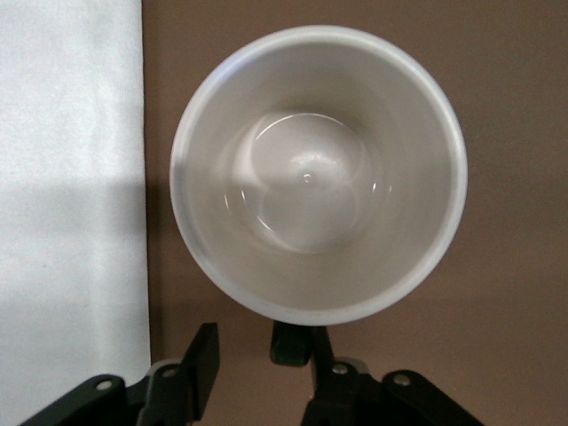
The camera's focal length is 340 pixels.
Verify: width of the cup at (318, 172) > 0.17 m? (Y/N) N.
